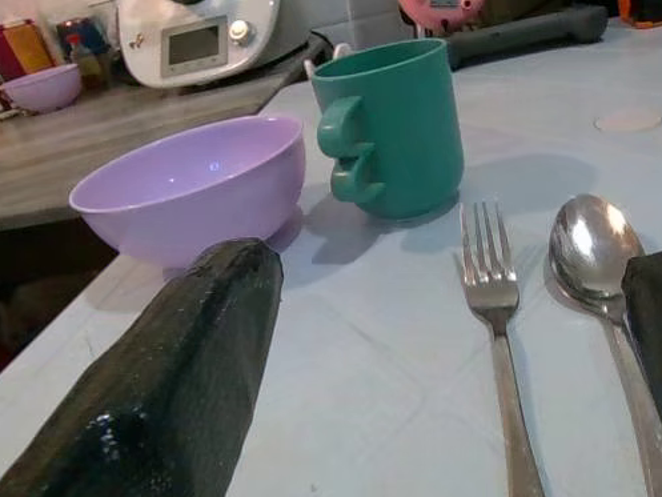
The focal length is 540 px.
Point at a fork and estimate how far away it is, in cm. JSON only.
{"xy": [490, 284], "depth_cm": 24.2}
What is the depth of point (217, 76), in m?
0.829
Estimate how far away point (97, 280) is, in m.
0.355
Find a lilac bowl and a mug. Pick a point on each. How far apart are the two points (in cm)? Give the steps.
Lilac bowl: pixel (185, 208), depth ≈ 27.2 cm
Mug: pixel (389, 124), depth ≈ 28.2 cm
Offset in the image plane ≈ 11.2 cm
Depth offset = 28.2 - 27.2 = 1.0 cm
Total distance = sqrt(offset in the image plane^2 + depth offset^2) = sqrt(11.2^2 + 1.0^2) = 11.2 cm
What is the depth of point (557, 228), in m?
0.244
